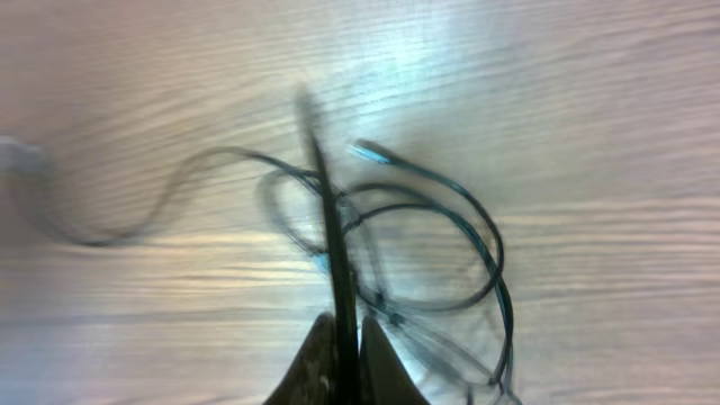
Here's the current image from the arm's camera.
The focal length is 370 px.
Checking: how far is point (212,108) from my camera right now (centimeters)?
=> 29.2
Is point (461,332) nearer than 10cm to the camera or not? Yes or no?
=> no
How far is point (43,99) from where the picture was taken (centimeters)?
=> 30.6
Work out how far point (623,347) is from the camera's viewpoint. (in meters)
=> 0.297
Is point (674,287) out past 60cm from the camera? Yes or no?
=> no
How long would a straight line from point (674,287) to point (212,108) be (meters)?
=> 0.392
